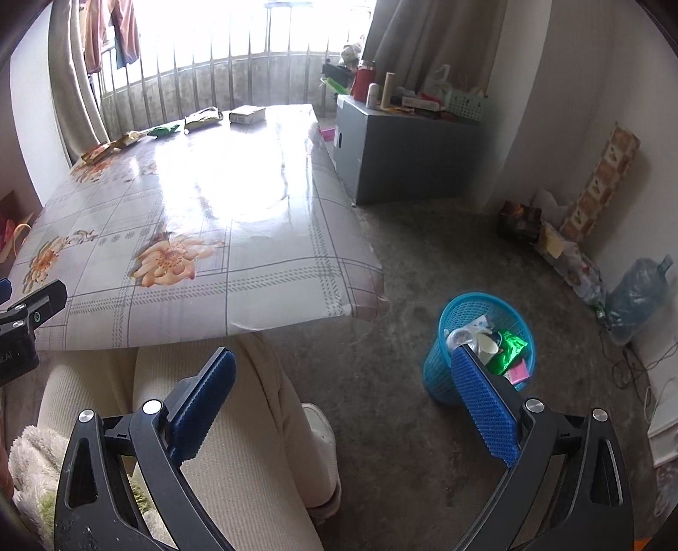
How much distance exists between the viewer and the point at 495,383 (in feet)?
0.253

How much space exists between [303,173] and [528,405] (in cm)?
34.1

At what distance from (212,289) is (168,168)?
0.293 m

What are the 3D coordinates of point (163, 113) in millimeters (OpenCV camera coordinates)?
(-1419, -1305, 1527)

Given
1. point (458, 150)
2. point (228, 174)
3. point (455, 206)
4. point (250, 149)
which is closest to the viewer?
point (228, 174)

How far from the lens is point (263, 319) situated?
0.626ft

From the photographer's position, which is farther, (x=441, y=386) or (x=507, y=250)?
(x=507, y=250)

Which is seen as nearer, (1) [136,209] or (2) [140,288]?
(2) [140,288]

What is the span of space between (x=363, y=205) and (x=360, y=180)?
12.9 centimetres

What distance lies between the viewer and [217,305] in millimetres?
195

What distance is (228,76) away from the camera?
1.497 metres

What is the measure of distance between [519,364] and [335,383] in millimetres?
439

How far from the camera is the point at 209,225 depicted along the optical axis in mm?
259

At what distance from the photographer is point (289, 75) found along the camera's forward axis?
162.6cm

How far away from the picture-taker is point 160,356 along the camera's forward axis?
0.189 metres

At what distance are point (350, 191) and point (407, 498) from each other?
110.0 centimetres

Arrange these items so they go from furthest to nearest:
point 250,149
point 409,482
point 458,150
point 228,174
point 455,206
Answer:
point 455,206, point 458,150, point 409,482, point 250,149, point 228,174

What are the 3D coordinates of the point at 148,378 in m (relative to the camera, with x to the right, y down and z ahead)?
(-0.161, 0.086, 0.172)

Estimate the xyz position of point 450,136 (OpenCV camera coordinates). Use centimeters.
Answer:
(45.8, -57.8, 93.9)

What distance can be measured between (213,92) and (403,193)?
66.94 inches

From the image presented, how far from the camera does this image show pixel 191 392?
0.076 m

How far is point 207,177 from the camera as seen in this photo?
1.070 ft

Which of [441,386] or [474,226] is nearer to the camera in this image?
[441,386]
